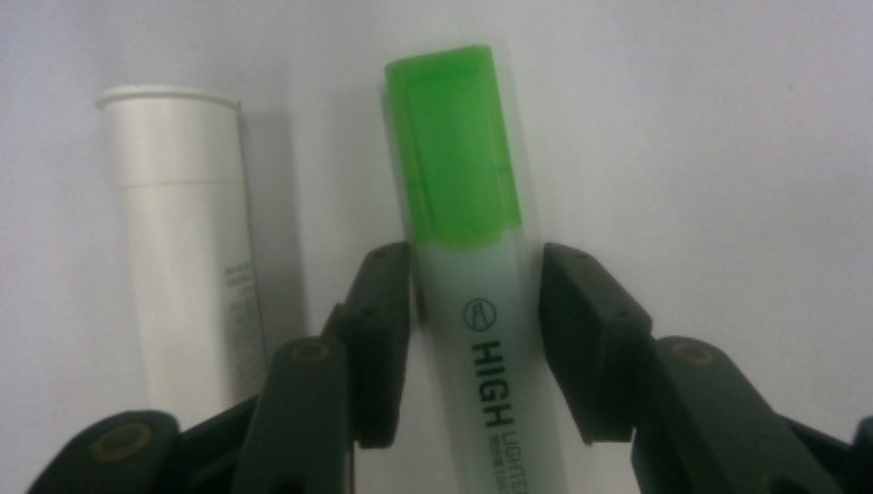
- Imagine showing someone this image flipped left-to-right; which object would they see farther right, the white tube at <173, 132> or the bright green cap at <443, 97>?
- The white tube.
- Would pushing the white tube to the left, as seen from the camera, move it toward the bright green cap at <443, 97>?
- No.
